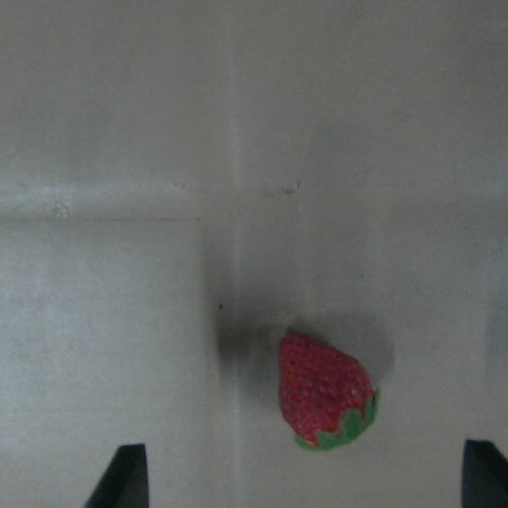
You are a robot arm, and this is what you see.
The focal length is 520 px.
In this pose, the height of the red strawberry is 1.2 inches.
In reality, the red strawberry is 1.2 inches wide.
